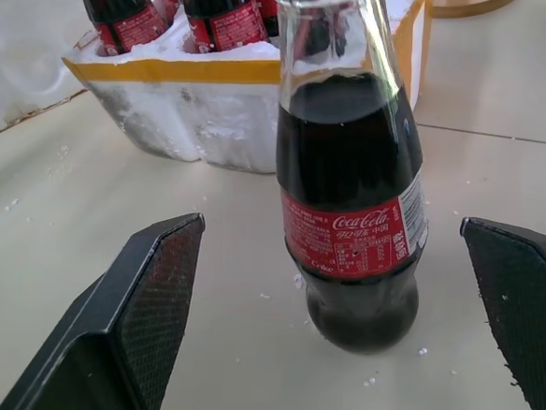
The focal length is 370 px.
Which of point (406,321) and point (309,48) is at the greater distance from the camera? point (406,321)
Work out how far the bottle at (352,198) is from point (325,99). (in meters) 0.031 m
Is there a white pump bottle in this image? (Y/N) N
